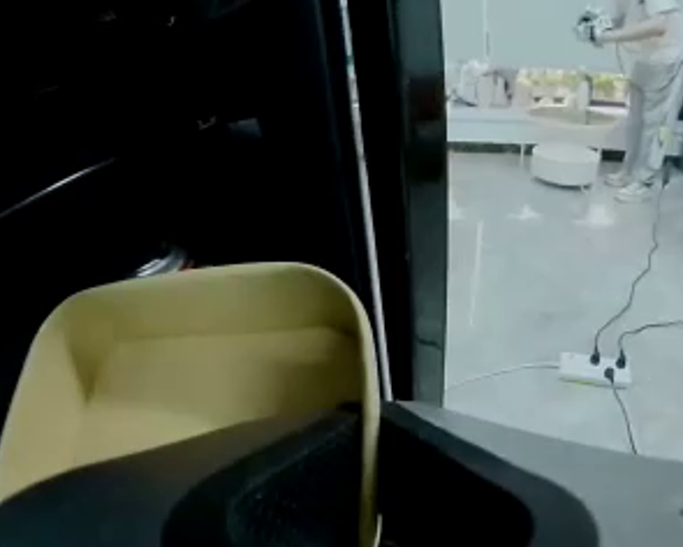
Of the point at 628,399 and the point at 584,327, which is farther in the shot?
the point at 584,327

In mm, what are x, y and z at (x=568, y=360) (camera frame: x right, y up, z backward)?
(659, -272, -913)

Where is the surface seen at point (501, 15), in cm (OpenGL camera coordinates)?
(129.2, 210.3, -224.2)

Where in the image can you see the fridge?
(93, 47)

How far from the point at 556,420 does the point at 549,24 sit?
2.97m

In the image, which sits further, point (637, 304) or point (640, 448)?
point (637, 304)

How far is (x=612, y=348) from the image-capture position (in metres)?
0.91

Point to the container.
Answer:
(188, 374)

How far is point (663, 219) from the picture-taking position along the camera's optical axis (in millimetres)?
1442

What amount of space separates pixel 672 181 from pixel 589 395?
2070 millimetres

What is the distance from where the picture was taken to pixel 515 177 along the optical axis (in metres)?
2.15

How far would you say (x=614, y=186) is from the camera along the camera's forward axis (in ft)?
6.00

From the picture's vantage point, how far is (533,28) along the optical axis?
2207 millimetres

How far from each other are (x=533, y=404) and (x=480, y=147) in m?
2.42

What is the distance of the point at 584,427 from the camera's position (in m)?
0.74

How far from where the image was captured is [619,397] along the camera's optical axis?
2.553 ft

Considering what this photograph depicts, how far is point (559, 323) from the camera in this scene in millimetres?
1053

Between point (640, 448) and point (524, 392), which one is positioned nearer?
point (640, 448)

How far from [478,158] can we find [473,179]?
48.3 cm
